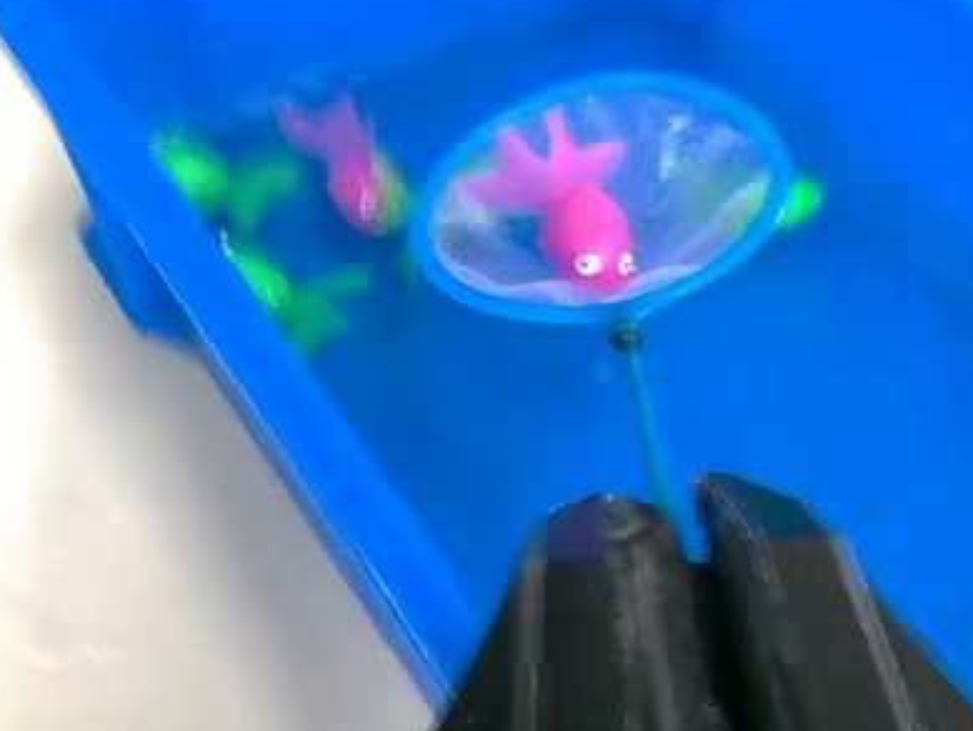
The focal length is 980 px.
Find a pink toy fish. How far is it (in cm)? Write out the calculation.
Pixel: (584, 236)
Endpoints: (540, 237), (615, 143)
Span in the image = sqrt((615 - 540)^2 + (237 - 143)^2) = 120 px
Actual span ≈ 2.5 cm
Distance from the camera = focal length * actual span / span in the image = 980 * 2.5 / 120 = 20.4 cm
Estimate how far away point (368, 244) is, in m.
0.234
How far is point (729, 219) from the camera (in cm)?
19.0
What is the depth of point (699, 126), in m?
0.200
